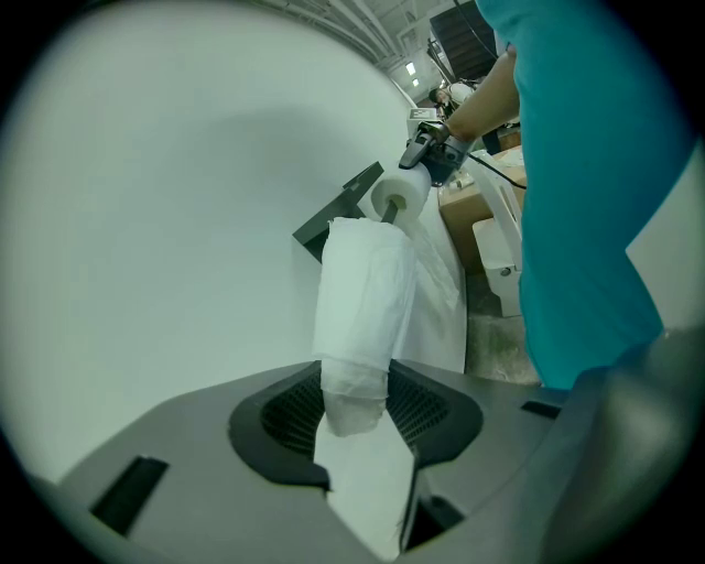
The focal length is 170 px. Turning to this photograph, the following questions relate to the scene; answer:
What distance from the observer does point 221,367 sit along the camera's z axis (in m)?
0.129

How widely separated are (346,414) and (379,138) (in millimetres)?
767

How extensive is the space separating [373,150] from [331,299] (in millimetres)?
569

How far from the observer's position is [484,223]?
29.65 inches

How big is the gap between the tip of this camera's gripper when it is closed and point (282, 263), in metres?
0.151

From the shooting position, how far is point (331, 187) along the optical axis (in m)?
0.282

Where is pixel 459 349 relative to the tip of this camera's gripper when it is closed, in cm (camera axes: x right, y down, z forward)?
(55.0, 30.7, 64.1)

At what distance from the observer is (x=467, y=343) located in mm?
888

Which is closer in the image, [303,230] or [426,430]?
[426,430]

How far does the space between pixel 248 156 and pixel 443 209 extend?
100.9 cm

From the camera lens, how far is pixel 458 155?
0.259 metres

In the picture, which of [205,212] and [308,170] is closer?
[205,212]

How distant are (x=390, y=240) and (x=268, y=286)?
0.151 metres

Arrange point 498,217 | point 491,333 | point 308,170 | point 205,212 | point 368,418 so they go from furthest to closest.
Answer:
point 491,333 > point 498,217 > point 308,170 > point 205,212 > point 368,418

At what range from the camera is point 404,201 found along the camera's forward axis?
0.274m

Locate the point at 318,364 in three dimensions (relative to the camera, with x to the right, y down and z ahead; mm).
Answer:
(-19, 46, 85)

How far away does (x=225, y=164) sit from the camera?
0.156m

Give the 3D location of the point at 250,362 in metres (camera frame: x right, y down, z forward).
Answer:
(-0.109, 0.087, 0.150)

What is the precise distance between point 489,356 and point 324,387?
111.7 cm

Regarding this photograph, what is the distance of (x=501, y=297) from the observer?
692 mm

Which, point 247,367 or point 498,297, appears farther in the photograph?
point 498,297

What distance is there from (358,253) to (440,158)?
360 mm

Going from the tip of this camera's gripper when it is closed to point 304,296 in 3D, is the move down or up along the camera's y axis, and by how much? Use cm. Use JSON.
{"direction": "up", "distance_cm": 3.3}

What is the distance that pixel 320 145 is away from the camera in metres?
0.284

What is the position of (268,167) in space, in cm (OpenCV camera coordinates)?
(-12.4, -16.5, 20.0)

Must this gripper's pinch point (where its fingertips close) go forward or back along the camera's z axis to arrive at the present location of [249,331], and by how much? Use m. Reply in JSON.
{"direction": "forward", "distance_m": 0.047}

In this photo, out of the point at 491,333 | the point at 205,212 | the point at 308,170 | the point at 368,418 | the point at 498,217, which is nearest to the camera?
the point at 368,418
